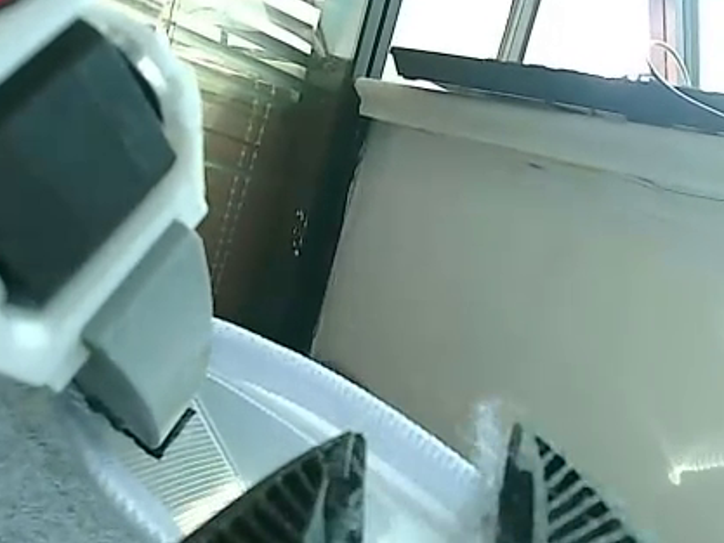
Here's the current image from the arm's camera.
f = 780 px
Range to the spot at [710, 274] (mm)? about 455 millimetres
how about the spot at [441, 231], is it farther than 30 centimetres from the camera yes
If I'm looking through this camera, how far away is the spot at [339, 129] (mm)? about 723 millimetres
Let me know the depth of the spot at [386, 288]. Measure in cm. about 68.8 centimetres
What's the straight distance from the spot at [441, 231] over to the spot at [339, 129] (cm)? about 15.3 centimetres
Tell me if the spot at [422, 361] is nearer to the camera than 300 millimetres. no
